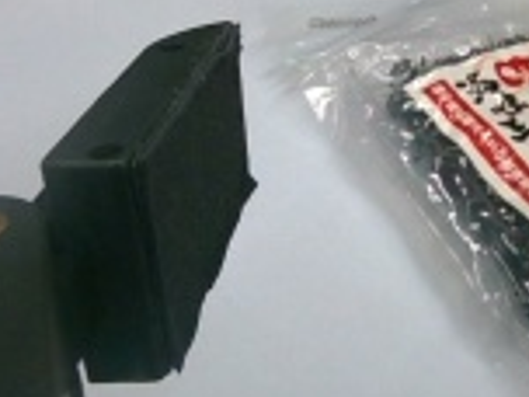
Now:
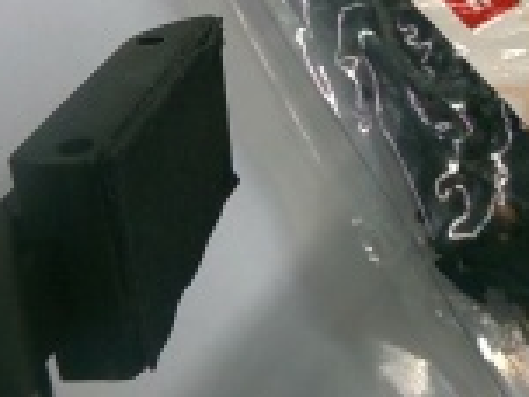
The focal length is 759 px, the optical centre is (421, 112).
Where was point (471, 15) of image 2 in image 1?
out of view
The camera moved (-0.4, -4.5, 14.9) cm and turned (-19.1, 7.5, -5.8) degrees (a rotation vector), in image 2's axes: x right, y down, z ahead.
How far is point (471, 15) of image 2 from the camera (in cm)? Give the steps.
Match in image 1: out of view, so can't triangulate
Depth ≈ 14.9 cm
